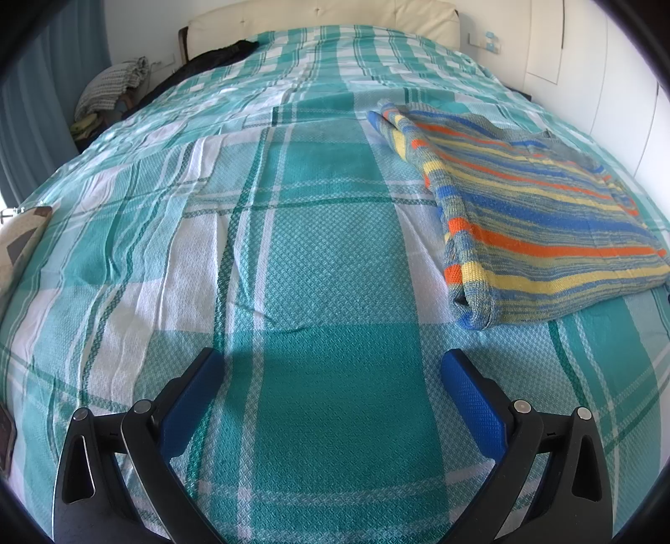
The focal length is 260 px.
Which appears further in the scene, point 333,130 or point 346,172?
point 333,130

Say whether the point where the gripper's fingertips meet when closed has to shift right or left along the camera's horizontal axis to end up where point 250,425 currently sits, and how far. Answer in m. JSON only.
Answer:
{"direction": "left", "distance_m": 0.028}

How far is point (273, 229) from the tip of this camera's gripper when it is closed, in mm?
68

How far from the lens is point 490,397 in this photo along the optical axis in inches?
2.47

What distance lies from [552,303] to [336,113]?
278 millimetres

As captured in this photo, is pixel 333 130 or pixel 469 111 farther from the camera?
pixel 469 111

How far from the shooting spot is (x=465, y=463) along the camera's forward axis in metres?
0.064

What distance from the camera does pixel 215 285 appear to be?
0.114 metres

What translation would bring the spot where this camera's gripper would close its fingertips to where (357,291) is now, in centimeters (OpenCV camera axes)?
(1.2, -2.9, -2.0)

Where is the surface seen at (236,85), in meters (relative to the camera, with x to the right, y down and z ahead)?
(-0.287, -0.582, 0.586)

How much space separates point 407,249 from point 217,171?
15.5 centimetres

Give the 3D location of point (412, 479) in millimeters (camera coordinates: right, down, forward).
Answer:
(27, 68, 63)

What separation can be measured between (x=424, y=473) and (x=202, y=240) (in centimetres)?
15.3

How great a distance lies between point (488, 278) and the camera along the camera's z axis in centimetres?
9.8

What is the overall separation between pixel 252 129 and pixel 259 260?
0.169 metres

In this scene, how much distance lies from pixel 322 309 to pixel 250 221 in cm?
7.0

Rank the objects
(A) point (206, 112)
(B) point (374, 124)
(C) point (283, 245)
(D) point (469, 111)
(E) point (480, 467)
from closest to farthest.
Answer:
(E) point (480, 467) → (C) point (283, 245) → (B) point (374, 124) → (D) point (469, 111) → (A) point (206, 112)

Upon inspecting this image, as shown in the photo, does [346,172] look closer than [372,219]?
No

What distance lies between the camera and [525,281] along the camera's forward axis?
102mm

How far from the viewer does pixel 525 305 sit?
0.312ft

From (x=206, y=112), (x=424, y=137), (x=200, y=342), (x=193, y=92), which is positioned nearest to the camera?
(x=200, y=342)

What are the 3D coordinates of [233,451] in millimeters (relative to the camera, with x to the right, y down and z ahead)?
(-34, 61, 71)

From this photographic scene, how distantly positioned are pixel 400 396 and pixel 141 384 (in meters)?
0.107

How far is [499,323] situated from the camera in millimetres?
91

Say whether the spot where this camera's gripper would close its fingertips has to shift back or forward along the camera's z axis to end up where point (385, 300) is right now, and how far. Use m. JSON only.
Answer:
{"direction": "back", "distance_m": 0.024}

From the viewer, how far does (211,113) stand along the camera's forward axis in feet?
1.072

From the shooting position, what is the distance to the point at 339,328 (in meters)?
0.100
